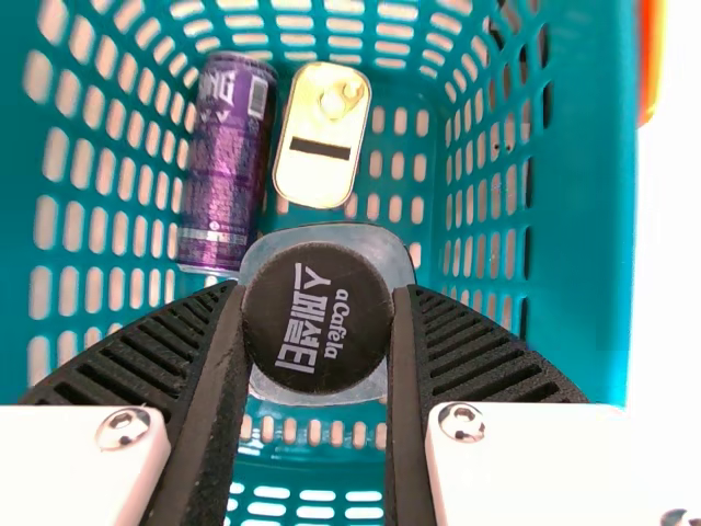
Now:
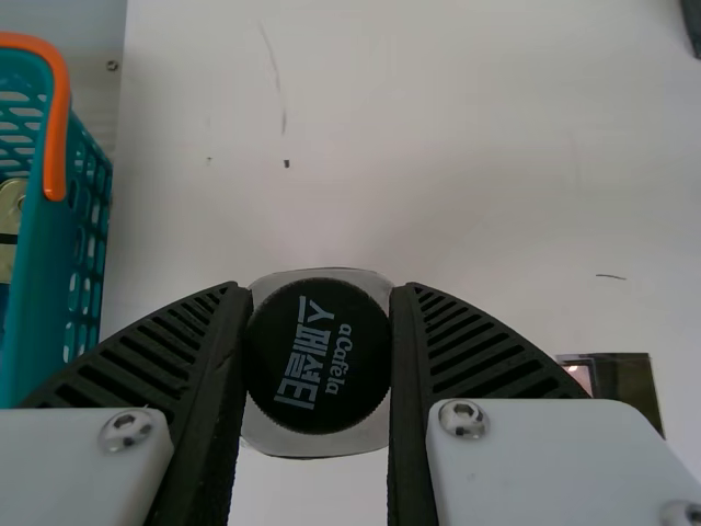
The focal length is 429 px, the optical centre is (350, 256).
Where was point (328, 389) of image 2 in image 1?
moved
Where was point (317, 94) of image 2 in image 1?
out of view
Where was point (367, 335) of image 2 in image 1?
moved
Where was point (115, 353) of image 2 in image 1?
on the gripper
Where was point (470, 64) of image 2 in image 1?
out of view
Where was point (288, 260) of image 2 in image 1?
out of view
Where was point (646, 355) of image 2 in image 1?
out of view
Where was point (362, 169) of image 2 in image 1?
out of view
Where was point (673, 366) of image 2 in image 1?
out of view
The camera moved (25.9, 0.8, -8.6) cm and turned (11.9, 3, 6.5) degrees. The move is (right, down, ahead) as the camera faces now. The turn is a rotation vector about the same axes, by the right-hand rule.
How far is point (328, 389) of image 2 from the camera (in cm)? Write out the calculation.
Match in image 1: it moved, so can't triangulate
Depth by eye: about 10.5 cm
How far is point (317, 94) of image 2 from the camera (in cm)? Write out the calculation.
Match in image 1: out of view, so can't triangulate
Depth by eye: about 33.5 cm
